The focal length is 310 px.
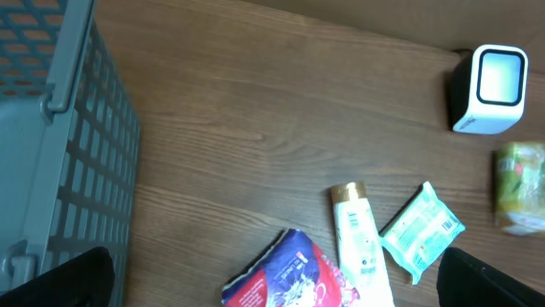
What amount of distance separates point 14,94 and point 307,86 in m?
0.449

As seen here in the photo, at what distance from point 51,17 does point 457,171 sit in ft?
1.958

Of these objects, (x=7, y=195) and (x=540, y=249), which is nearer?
(x=7, y=195)

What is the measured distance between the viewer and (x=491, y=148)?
1.723ft

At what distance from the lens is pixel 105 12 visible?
0.561m

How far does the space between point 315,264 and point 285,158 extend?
17.0 cm

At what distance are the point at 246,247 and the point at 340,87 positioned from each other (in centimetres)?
30.9

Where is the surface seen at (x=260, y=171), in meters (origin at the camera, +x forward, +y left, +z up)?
(0.485, 0.019, -0.028)

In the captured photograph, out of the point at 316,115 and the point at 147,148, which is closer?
the point at 147,148

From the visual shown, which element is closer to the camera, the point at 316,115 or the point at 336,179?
the point at 336,179

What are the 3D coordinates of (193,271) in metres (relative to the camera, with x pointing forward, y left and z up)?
(0.433, 0.110, -0.165)

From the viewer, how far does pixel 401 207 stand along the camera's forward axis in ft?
1.583

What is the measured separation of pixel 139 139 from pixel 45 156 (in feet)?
0.911

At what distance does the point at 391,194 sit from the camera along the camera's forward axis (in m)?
0.488

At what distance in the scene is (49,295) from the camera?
69 millimetres

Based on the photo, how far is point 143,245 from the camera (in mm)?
440

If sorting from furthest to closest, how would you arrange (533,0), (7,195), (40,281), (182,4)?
(182,4), (533,0), (7,195), (40,281)

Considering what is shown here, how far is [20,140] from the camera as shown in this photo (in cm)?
44.3

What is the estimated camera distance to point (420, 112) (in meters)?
0.538

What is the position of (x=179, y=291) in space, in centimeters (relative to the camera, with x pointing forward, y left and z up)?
(42.4, 12.8, -18.9)

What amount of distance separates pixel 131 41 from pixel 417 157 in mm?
528

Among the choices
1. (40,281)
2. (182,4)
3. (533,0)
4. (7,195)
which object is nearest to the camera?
(40,281)

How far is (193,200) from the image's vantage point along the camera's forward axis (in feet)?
1.524
